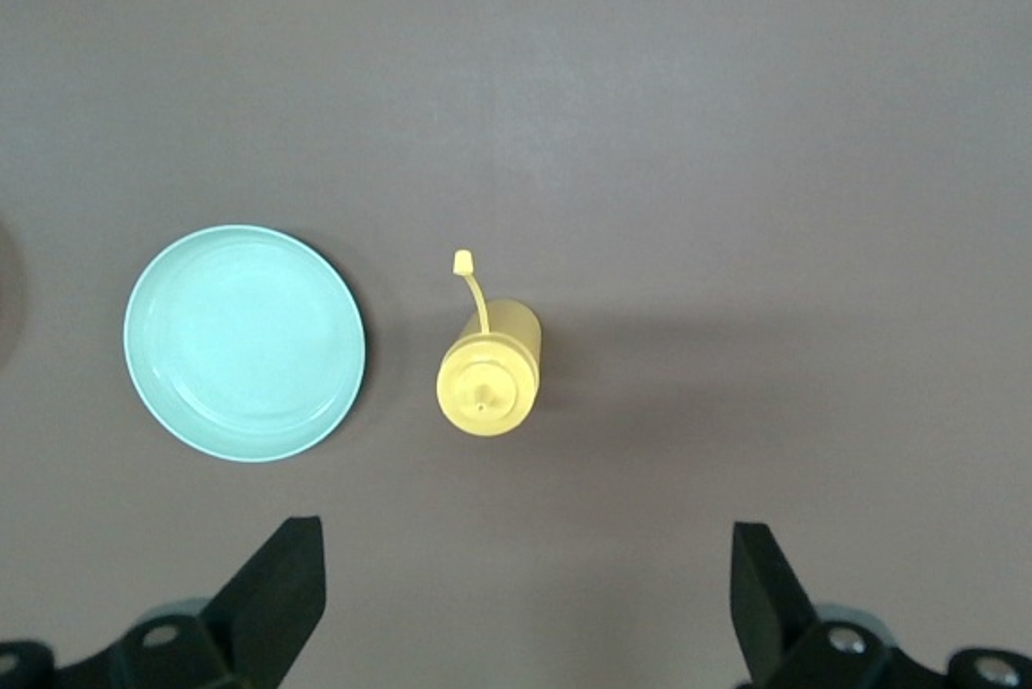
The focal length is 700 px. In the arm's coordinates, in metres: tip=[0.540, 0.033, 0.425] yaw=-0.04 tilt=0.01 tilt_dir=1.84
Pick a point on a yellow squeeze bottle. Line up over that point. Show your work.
Yellow squeeze bottle: at (489, 373)
Going straight down, the gripper lands at: (564, 304)
Gap right in the picture ≈ -0.043 m
Gap up in the picture ≈ -0.020 m
Picture right, in the arm's axes = (cos(yaw), sin(yaw)) = (cos(-0.04), sin(-0.04)) = (0.999, -0.040)
Picture up, in the arm's axes = (-sin(yaw), cos(yaw)) = (0.040, 0.999)
Move = gap right × picture right + gap up × picture up = -0.043 × (0.999, -0.040) + (-0.020) × (0.040, 0.999) = (-0.044, -0.018) m
New position = tip + move = (0.540, 0.033) + (-0.044, -0.018) = (0.496, 0.015) m
Distance to move = √((-0.044)² + (-0.018)²) = 0.048 m
Lined up already (within 0.02 m)? 0.048 ≥ 0.02, so no
